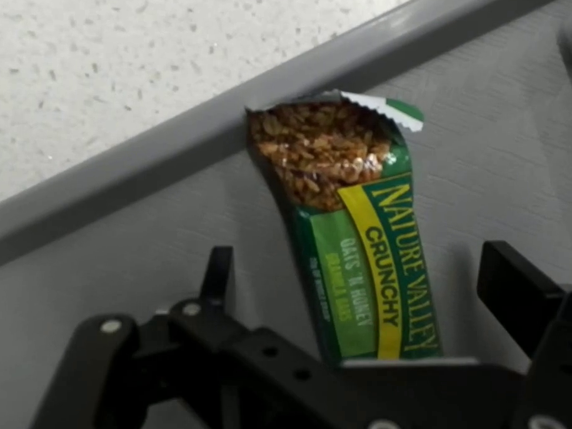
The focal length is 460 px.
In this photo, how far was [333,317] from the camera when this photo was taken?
0.159m

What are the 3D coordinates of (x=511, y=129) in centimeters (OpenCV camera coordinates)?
(8.2, -3.1, 16.9)

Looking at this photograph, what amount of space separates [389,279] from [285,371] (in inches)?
3.13

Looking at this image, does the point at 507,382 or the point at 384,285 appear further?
the point at 384,285

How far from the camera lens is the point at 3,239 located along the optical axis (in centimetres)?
15.7

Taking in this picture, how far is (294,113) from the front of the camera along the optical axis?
0.484 ft

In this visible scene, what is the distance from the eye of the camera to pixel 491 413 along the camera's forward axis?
0.273 ft

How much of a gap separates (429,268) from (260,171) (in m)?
0.076

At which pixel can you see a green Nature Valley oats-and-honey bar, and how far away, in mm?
(361,272), 155 mm

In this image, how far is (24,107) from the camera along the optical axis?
164 mm

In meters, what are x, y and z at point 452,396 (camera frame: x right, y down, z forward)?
(0.031, 0.034, 0.087)

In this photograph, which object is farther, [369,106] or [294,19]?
[294,19]

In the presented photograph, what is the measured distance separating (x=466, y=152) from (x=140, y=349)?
0.430 ft

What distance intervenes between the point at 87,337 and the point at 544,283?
0.391ft

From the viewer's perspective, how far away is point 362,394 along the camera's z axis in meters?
0.077

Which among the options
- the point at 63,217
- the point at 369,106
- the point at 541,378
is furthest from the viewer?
the point at 63,217

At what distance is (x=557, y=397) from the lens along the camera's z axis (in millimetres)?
77

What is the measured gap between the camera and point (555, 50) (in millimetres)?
164
